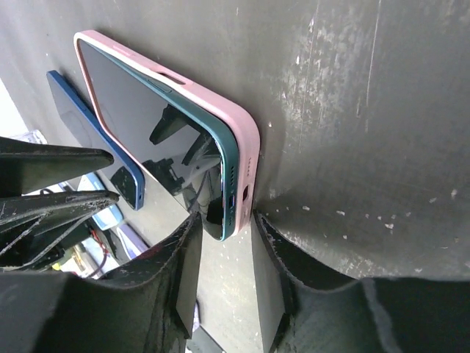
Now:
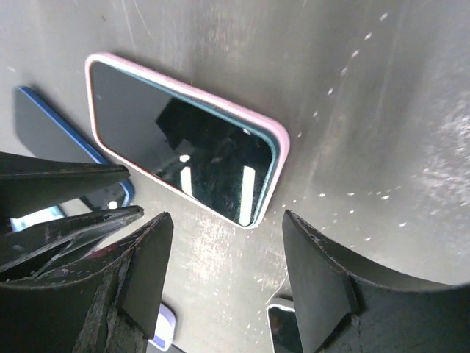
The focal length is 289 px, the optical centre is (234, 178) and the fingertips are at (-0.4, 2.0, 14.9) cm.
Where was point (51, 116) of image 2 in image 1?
[71, 98]
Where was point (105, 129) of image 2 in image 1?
[105, 114]
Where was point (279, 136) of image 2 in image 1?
[234, 126]
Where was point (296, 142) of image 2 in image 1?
[268, 135]
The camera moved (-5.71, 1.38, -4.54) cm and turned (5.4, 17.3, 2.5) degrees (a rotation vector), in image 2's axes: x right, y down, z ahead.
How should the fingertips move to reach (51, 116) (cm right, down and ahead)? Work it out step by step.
Match in image 1: (71, 98)
Lens distortion: small
Corrected for the turn = (71, 98) rotated by (-5.4, -17.3, -2.5) degrees = (-70, 121)
Disparity in x = -70 - 51 = -121 px
Pixels from centre = -70 - 234 = -304 px
Depth = (focal length · move right - pixels from centre · move ahead) / disparity = (289 · (-5.71) - (-304) · (-4.54)) / (-121) = (-1650.19 - 1380.16) / (-121) = -3030.35 / (-121) = 25.0 cm
Right of the camera ≈ -16.1 cm
Down from the camera ≈ -5.5 cm
From the fingertips = (right, down, depth) - fingertips = (-16.1, -5.5, 25.0) - (-0.4, 2.0, 14.9) = (-15.7, -7.5, 10.1) cm
Is that point where the fingertips would close? no
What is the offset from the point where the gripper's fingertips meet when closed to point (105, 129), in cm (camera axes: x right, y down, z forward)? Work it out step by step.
Match in image 1: (105, 114)
Lens distortion: small
Corrected for the turn = (105, 114) rotated by (-5.4, -17.3, -2.5) degrees = (-19, 141)
Disparity in x = -19 - 105 = -124 px
Pixels from centre = -19 - 234 = -253 px
Depth = (focal length · move right - pixels from centre · move ahead) / disparity = (289 · (-5.71) - (-253) · (-4.54)) / (-124) = (-1650.19 - 1148.62) / (-124) = -2798.81 / (-124) = 22.6 cm
Right of the camera = (x - centre x) · depth / focal length = (105 - 234) · 22.6 / 289 = -10.1 cm
Down from the camera = (y - centre y) · depth / focal length = (129 - 178) · 22.6 / 289 = -3.8 cm
From the fingertips = (right, down, depth) - fingertips = (-10.1, -3.8, 22.6) - (-0.4, 2.0, 14.9) = (-9.7, -5.8, 7.7) cm
Is that point where the fingertips would close? no
